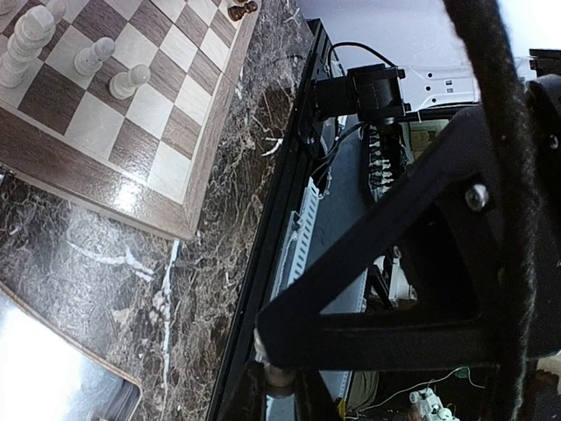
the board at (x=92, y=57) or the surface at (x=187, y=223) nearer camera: the board at (x=92, y=57)
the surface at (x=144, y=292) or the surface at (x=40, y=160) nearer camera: the surface at (x=40, y=160)
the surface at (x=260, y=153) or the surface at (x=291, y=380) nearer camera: the surface at (x=291, y=380)
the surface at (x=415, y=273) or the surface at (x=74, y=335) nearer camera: the surface at (x=415, y=273)
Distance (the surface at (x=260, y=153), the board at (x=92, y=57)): 22.6 centimeters
